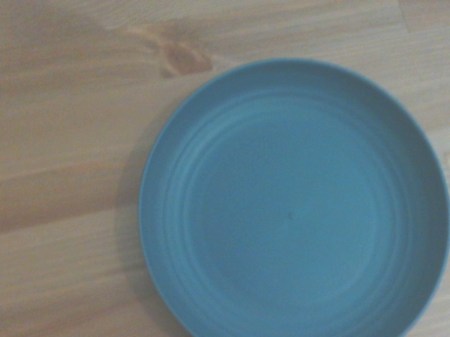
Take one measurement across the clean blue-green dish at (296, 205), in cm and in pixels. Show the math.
Physical span ≈ 19.6 cm
Edge pixels: (139, 217), (449, 217)
Span in the image = 449 - 139 = 310 px
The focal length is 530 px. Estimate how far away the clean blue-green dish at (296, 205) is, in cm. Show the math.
Distance from the camera = focal length × physical span / span in the image = 530 × 19.6 / 310 = 33.5 cm
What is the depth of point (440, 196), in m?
0.344
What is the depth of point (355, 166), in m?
0.358
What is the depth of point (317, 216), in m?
0.348
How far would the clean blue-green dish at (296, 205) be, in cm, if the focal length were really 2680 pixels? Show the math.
Distance from the camera = focal length × physical span / span in the image = 2680 × 19.6 / 310 = 169.4 cm
